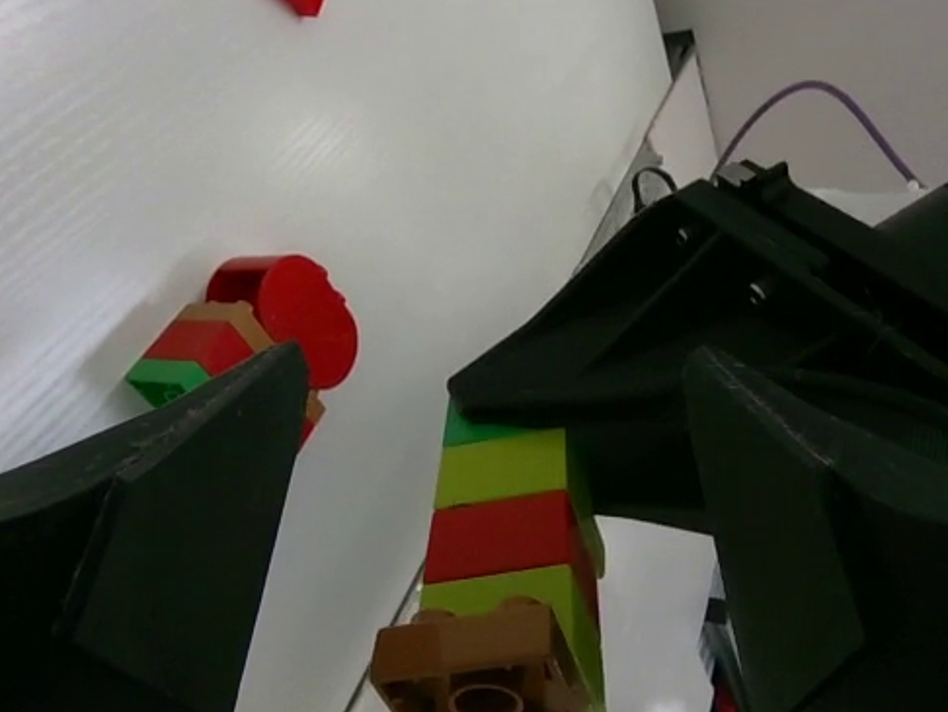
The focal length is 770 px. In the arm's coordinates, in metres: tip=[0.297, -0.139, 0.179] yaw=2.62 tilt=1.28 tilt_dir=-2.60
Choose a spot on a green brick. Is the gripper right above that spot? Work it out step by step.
Green brick: at (160, 379)
Where the gripper would land: (18, 363)
Error right in the image ≈ 0.038 m
Error up in the image ≈ -0.006 m
Image right, in the arm's axes = (cos(yaw), sin(yaw)) = (cos(2.62), sin(2.62)) = (-0.867, 0.498)
Image up, in the arm's axes = (-sin(yaw), cos(yaw)) = (-0.498, -0.867)
Move = error right · image right + error up · image up = 0.038 · (-0.867, 0.498) + (-0.006) · (-0.498, -0.867) = (-0.030, 0.024) m
Goal = tip + move = (0.297, -0.139) + (-0.030, 0.024) = (0.267, -0.115) m
Length of the move = √((-0.030)² + 0.024²) = 0.038 m
Lined up (within 0.02 m)? 0.038 ≥ 0.02, so no
